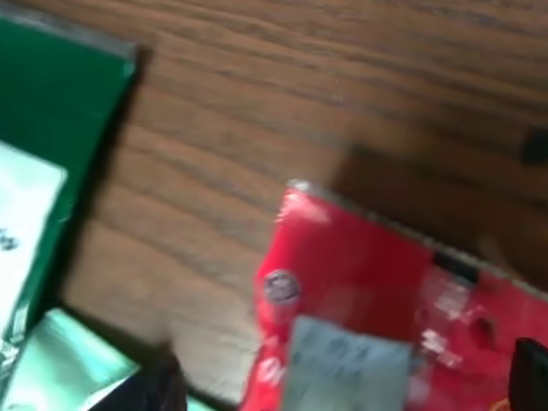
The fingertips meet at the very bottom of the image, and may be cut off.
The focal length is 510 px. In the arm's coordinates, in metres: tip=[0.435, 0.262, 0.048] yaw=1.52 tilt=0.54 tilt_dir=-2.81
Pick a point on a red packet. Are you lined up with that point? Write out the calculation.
Red packet: pixel (371, 286)
Where the gripper would land: (352, 367)
Error right in the picture ≈ 0.003 m
Error up in the picture ≈ 0.017 m
Picture right, in the arm's axes = (cos(yaw), sin(yaw)) = (cos(1.52), sin(1.52)) = (0.051, 0.999)
Picture up, in the arm's axes = (-sin(yaw), cos(yaw)) = (-0.999, 0.051)
Move = error right · picture right + error up · picture up = 0.003 · (0.051, 0.999) + 0.017 · (-0.999, 0.051) = (-0.017, 0.004) m
Target = tip + move = (0.435, 0.262) + (-0.017, 0.004) = (0.418, 0.266) m
Length of the move = √((-0.017)² + 0.004²) = 0.017 m
Lined up (within 0.02 m)? 0.017 < 0.02, so yes
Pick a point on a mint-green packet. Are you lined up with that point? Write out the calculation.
Mint-green packet: pixel (73, 378)
Where the gripper would land: (352, 367)
Error right in the picture ≈ -0.091 m
Error up in the picture ≈ -0.015 m
Picture right, in the arm's axes = (cos(yaw), sin(yaw)) = (cos(1.52), sin(1.52)) = (0.051, 0.999)
Picture up, in the arm's axes = (-sin(yaw), cos(yaw)) = (-0.999, 0.051)
Move = error right · picture right + error up · picture up = -0.091 · (0.051, 0.999) + (-0.015) · (-0.999, 0.051) = (0.010, -0.092) m
Target = tip + move = (0.435, 0.262) + (0.010, -0.092) = (0.445, 0.170) m
Length of the move = √(0.010² + (-0.092)²) = 0.093 m
Lined up (within 0.02 m)? 0.093 ≥ 0.02, so no
